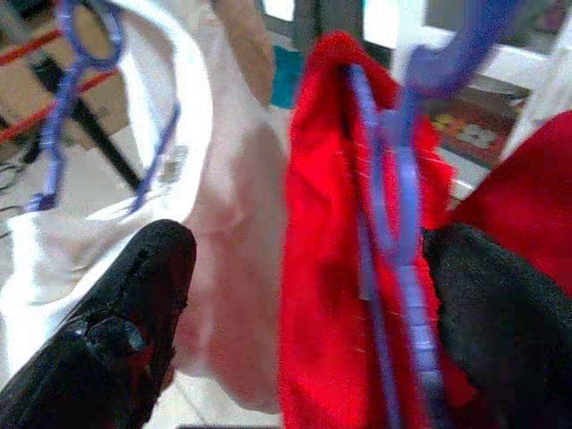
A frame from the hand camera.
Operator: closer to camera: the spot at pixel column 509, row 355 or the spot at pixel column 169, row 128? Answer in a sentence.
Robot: When the spot at pixel column 509, row 355 and the spot at pixel column 169, row 128 are compared by distance to the camera, the closer is the spot at pixel column 509, row 355.
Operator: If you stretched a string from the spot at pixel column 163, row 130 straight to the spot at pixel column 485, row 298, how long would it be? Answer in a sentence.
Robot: The vector from the spot at pixel column 163, row 130 to the spot at pixel column 485, row 298 has a length of 22.7 cm.
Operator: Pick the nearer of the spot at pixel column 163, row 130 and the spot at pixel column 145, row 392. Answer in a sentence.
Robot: The nearer to the camera, of the spot at pixel column 163, row 130 and the spot at pixel column 145, row 392, is the spot at pixel column 145, row 392.
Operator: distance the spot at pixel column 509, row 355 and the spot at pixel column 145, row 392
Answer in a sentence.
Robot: The spot at pixel column 509, row 355 and the spot at pixel column 145, row 392 sit about 6.7 cm from each other.
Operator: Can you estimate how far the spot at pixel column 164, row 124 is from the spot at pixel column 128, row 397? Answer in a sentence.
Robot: Measured point to point, the spot at pixel column 128, row 397 and the spot at pixel column 164, row 124 are 21.4 cm apart.
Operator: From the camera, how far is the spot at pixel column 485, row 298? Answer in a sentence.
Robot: The depth of the spot at pixel column 485, row 298 is 7.4 cm.
